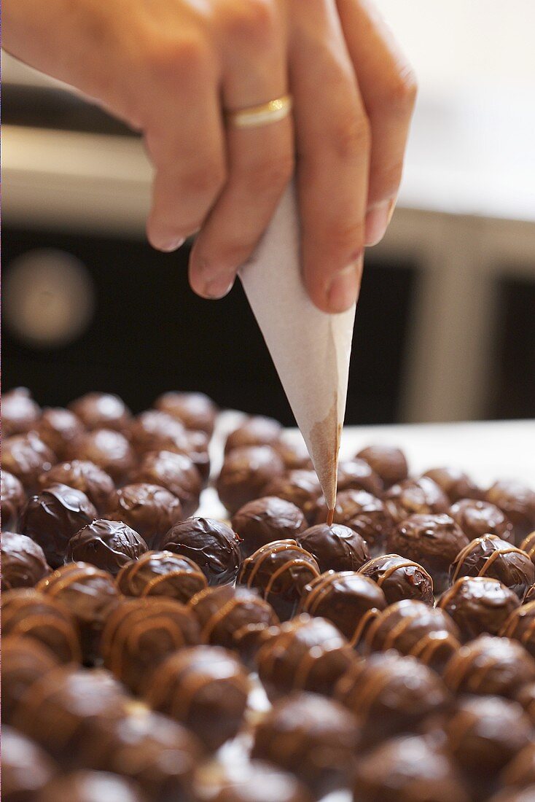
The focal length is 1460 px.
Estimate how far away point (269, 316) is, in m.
0.432
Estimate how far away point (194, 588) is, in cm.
43.7
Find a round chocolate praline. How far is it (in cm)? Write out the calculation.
Position in the image: (310, 740)
Opposite edges: (264, 714), (353, 767)
Span in pixels = √((353 − 264)² + (767 − 714)²) = 104 px
Real span ≈ 2.6 cm
Distance = focal length × real span ÷ span in pixels = 1460 × 2.6 ÷ 104 = 36.5 cm
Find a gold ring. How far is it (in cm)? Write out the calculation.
Position in the image: (261, 113)
Opposite edges: (229, 122), (291, 104)
Span in pixels = √((291 − 229)² + (122 − 104)²) = 65 px
Real span ≈ 1.7 cm
Distance = focal length × real span ÷ span in pixels = 1460 × 1.7 ÷ 65 = 38.2 cm
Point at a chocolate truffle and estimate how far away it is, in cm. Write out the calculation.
Position in the image: (391, 695)
Opposite edges: (334, 696), (447, 693)
Span in pixels = √((447 − 334)² + (696 − 693)²) = 113 px
Real span ≈ 3.0 cm
Distance = focal length × real span ÷ span in pixels = 1460 × 3.0 ÷ 113 = 38.8 cm
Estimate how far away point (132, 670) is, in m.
0.398
